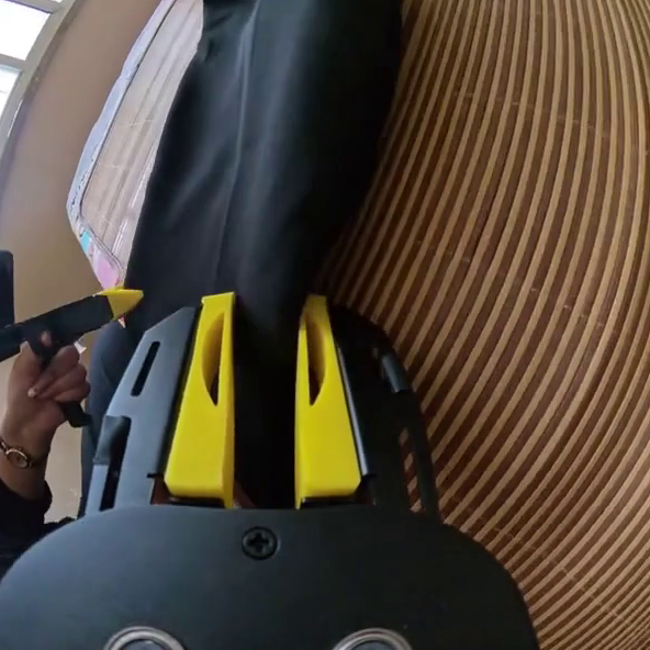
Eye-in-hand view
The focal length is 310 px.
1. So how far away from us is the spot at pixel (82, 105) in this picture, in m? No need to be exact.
It's roughly 0.87 metres from the lens.
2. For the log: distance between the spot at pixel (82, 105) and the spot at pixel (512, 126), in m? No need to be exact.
About 1.66 metres.
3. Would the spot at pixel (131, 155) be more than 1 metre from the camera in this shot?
no
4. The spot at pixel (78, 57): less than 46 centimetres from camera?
no
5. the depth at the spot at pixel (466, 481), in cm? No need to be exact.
14 centimetres.
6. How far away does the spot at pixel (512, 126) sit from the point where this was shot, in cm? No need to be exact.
It's roughly 12 centimetres from the lens.
